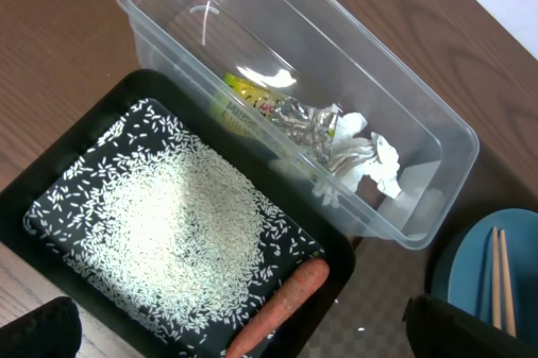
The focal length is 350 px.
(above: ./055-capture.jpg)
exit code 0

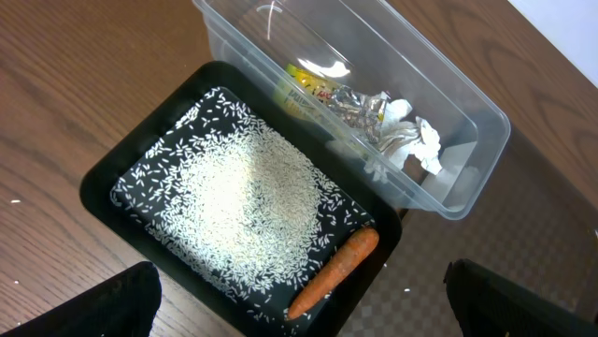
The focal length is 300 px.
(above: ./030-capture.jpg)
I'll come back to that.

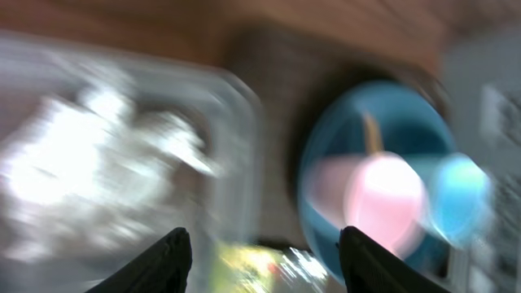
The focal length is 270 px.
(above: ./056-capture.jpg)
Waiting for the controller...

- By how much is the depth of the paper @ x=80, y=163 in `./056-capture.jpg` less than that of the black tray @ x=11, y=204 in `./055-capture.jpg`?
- 7.6 centimetres
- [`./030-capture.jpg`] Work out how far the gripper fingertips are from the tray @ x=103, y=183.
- 26.5 centimetres
